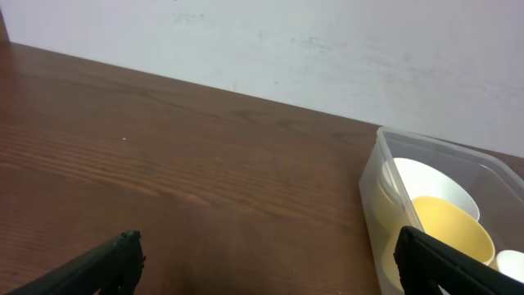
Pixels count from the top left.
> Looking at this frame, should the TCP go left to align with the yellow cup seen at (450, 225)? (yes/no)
No
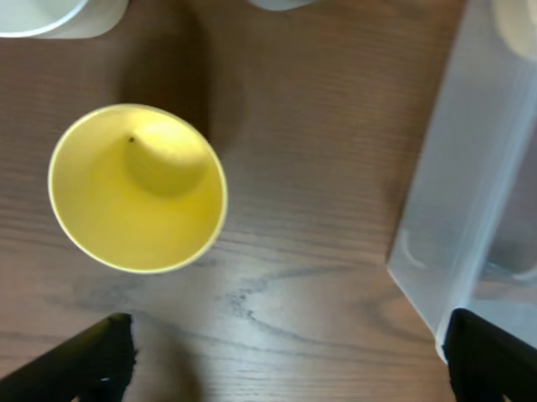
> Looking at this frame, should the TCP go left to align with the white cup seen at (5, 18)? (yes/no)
Yes
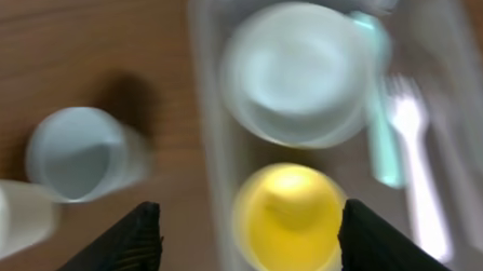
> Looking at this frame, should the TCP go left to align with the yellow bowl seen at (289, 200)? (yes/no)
No
